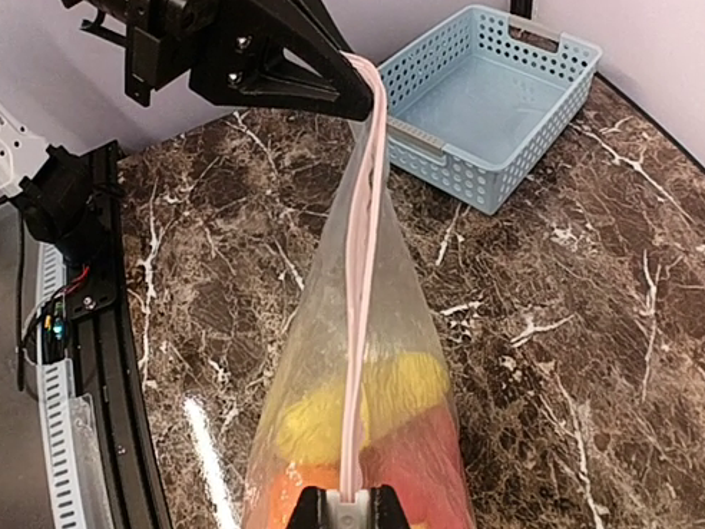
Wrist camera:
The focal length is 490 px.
the surface at (550, 344) depth estimate: 422 millimeters
range to the surface at (655, 420): 364 millimeters
the surface at (571, 390) range from camera: 394 millimeters
distance from camera to the surface at (682, 261): 447 millimeters
the surface at (330, 26) observed depth: 196 millimeters
the surface at (86, 80) z distance from camera: 592 millimeters
depth reading for the surface at (453, 275): 477 millimeters
straight-line distance the surface at (682, 261) to the surface at (655, 420): 185 millimeters
